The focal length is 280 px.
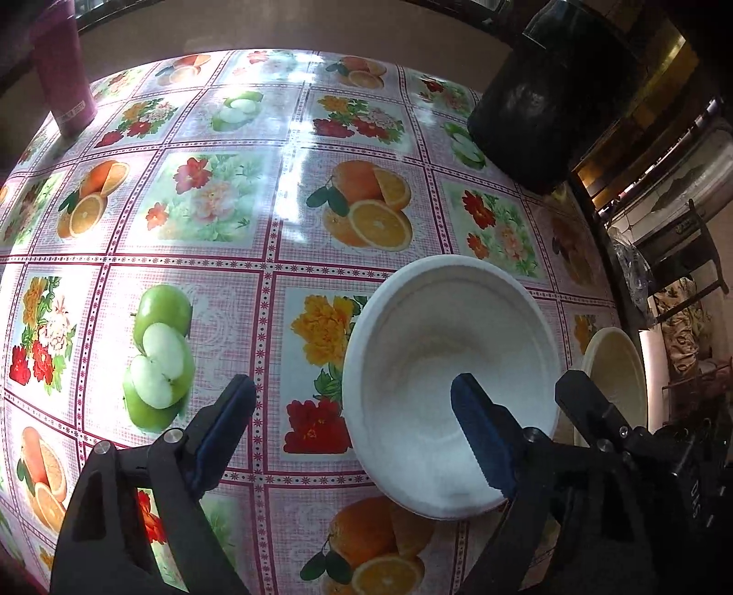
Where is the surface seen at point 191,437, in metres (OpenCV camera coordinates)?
(-0.047, 0.040, 0.066)

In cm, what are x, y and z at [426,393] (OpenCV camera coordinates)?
(4.3, 5.4, 15.2)

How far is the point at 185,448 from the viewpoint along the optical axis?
62 mm

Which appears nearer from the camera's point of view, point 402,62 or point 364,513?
point 364,513

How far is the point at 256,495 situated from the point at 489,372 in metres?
0.153

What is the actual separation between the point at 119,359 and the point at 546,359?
253mm

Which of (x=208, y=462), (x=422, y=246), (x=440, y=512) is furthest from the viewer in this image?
(x=422, y=246)

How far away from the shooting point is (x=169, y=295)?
14.5 centimetres

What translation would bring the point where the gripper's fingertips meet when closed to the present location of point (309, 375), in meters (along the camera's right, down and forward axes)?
(-0.023, 0.006, 0.017)

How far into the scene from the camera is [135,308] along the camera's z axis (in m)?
0.137

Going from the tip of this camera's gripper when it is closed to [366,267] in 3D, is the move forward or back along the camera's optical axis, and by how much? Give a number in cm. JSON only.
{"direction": "forward", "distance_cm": 4.8}

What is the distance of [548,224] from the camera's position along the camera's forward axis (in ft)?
0.830

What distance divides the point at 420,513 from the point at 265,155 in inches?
9.95

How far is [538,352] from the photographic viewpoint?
0.139m

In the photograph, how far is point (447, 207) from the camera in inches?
8.64

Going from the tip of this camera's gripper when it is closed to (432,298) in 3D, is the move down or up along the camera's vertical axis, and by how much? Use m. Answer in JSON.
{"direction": "up", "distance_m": 0.035}

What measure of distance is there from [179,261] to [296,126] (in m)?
0.161

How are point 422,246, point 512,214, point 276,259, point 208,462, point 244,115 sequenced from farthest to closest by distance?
point 512,214 → point 244,115 → point 422,246 → point 276,259 → point 208,462

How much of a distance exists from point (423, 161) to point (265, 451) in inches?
10.19

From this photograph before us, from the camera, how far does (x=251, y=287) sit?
0.158 metres

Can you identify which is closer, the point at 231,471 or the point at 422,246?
the point at 231,471

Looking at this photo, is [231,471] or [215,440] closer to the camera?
[215,440]

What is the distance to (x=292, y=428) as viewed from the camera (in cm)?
13.5

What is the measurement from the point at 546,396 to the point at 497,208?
7.21 inches

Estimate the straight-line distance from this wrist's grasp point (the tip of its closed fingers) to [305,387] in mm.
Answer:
31

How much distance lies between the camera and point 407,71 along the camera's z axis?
0.315 m

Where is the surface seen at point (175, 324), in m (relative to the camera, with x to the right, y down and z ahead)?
(-0.102, 0.014, 0.140)
